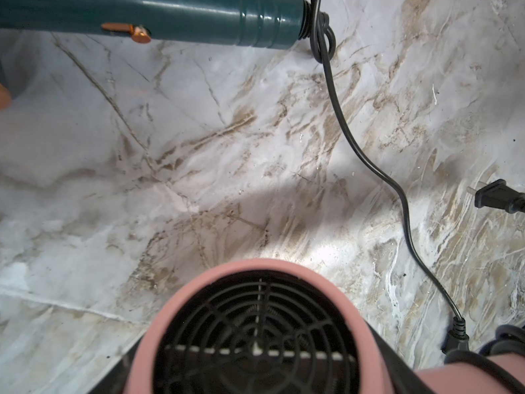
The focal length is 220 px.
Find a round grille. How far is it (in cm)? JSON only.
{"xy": [258, 335], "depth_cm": 7.1}
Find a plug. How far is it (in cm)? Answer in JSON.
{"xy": [457, 340], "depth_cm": 25.5}
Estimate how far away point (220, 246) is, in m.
0.175
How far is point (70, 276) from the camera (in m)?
0.149
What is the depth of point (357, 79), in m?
0.187
